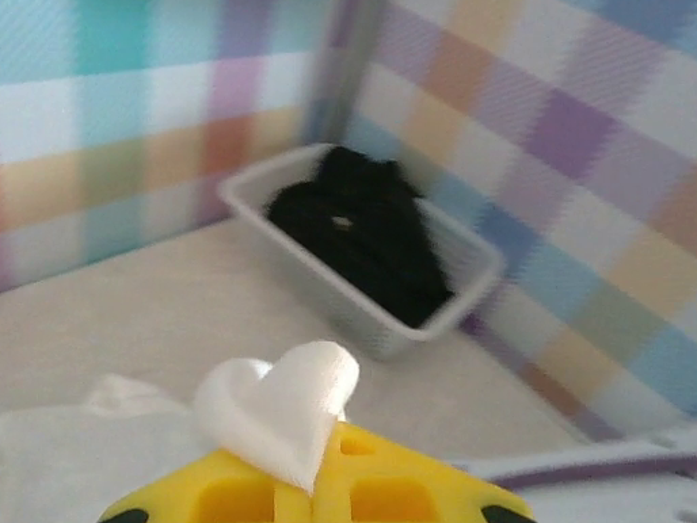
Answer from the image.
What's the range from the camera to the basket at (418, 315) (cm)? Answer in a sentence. The basket at (418, 315) sits 70.9 centimetres from the camera.
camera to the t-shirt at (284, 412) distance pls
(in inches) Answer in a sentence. The range from the camera to the t-shirt at (284, 412) is 3.2 inches.
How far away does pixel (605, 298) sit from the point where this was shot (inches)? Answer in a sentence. The camera sees pixel (605, 298) at a depth of 27.8 inches.
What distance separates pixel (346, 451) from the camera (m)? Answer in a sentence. Along the camera's viewing axis, pixel (346, 451) is 0.081 metres out.
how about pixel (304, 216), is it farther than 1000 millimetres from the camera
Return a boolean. false
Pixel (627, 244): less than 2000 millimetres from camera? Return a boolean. true
